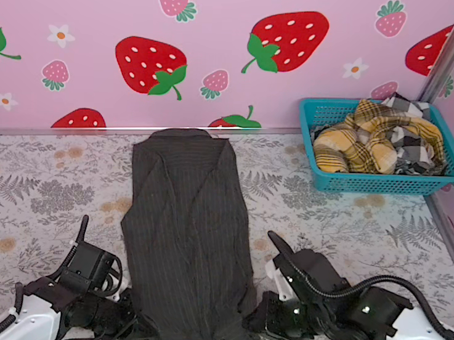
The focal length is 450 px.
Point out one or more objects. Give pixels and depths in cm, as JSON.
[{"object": "yellow plaid shirt", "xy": [396, 133], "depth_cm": 107.3}]
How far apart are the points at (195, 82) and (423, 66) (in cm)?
56.5
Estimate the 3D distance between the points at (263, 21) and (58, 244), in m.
0.689
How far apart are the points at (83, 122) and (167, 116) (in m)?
0.239
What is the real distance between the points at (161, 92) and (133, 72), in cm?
9.5
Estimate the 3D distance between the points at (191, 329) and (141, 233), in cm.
24.6
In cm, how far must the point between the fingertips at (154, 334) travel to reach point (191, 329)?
8.9
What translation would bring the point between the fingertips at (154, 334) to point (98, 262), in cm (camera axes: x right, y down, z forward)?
-8.5, -15.3, -11.3
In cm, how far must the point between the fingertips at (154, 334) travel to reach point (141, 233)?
25.8
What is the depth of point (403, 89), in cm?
117.7
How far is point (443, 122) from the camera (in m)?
1.116
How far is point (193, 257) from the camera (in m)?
0.974
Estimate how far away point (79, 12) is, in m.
1.001
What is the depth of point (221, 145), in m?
1.179
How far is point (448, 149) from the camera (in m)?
1.066
